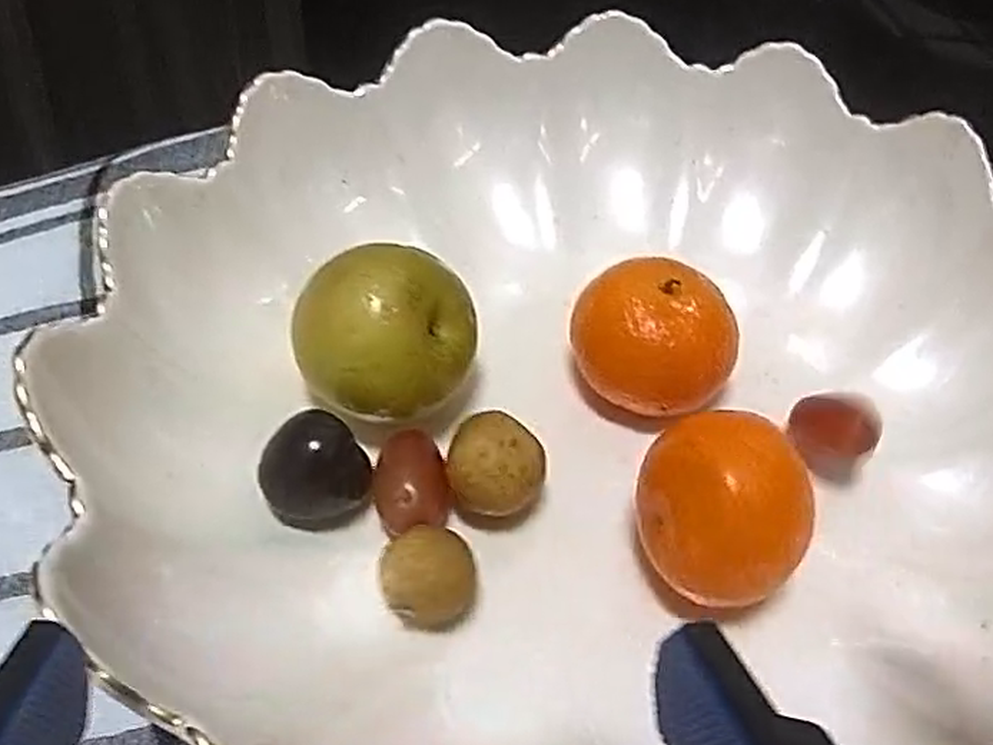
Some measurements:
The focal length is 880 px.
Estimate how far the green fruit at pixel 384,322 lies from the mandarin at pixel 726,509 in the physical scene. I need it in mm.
93mm
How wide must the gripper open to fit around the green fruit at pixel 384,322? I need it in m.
0.048m
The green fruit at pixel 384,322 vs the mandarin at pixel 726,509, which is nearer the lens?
the mandarin
